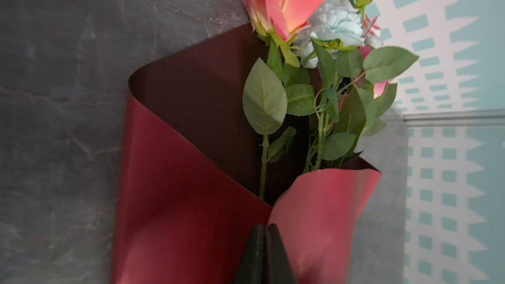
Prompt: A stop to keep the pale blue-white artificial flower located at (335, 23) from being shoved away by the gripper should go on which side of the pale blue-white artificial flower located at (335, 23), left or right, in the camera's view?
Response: Right

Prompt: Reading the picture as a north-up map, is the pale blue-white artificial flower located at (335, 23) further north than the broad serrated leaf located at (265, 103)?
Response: Yes

